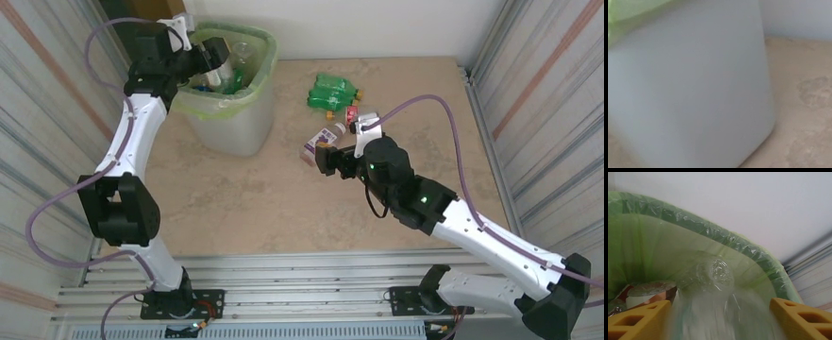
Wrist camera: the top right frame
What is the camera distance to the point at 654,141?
383mm

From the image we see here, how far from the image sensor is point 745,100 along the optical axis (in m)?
0.421

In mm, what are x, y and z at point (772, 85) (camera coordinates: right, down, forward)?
(95, 2, 614)

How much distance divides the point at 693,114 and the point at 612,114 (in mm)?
80

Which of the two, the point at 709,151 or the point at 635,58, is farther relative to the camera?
the point at 709,151

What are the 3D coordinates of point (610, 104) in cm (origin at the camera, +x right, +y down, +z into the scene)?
(-10.6, 2.1, 35.4)

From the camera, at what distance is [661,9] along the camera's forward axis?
29.7cm

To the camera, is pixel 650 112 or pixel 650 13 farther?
pixel 650 112

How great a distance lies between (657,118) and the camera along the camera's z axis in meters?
0.358

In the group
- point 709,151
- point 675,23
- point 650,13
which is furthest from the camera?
point 709,151

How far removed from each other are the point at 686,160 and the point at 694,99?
86mm

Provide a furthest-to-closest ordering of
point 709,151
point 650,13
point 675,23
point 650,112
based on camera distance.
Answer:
point 709,151, point 650,112, point 675,23, point 650,13

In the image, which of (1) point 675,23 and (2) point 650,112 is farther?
(2) point 650,112

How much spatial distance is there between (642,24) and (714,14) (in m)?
0.077

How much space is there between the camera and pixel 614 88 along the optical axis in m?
0.330

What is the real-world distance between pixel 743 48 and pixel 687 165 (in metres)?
0.154

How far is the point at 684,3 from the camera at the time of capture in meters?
0.313

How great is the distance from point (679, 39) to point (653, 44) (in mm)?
26

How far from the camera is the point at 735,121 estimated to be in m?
0.422

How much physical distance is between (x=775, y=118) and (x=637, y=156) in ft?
0.729

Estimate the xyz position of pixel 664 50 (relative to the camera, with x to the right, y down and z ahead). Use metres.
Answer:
(-0.048, -0.028, 0.320)

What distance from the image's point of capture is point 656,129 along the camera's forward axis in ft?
1.211

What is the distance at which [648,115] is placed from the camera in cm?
35.5
